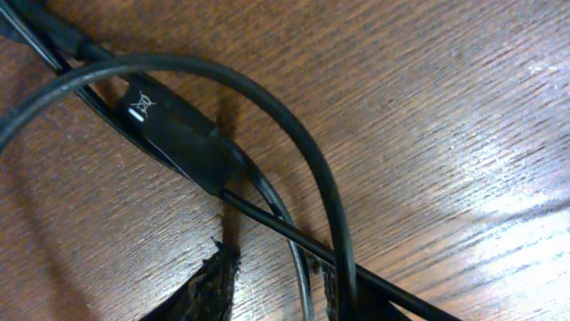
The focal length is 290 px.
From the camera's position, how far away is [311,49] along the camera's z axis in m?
0.072

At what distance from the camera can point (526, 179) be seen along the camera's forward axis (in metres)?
0.090

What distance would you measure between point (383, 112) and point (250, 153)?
0.126 ft

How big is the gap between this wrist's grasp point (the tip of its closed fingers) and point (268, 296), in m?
0.017

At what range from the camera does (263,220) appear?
3.34 inches

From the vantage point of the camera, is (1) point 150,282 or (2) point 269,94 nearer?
(2) point 269,94

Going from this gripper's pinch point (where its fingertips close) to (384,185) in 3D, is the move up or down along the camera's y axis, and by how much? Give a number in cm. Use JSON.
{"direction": "up", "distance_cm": 2.6}

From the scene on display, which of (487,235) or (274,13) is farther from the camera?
(487,235)

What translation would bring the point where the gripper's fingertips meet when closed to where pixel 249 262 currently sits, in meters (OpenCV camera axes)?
(-0.011, 0.000, 0.001)

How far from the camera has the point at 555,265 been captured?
10.4cm

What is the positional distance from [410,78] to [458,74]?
0.52 inches

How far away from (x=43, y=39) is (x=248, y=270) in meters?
0.085

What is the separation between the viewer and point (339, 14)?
2.75 inches

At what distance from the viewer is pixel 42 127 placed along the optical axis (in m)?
0.076

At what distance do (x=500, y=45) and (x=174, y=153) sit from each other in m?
0.089

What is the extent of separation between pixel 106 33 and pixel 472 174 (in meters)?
0.108

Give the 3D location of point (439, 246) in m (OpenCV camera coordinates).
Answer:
(0.053, 0.029, 0.098)

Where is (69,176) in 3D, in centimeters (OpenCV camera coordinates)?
(-6.2, 0.5, 8.2)

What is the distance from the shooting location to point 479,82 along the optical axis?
78mm

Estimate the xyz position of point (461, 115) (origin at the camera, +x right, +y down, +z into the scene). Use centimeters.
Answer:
(5.0, -1.3, 8.1)

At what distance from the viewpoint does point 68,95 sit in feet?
0.241

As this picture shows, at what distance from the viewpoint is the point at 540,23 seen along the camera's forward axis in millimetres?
73

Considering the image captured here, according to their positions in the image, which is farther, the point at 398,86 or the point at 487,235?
the point at 487,235

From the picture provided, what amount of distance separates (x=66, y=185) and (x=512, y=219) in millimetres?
140

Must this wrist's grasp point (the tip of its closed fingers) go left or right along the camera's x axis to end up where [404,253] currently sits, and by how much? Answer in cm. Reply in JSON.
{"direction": "right", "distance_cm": 4.2}
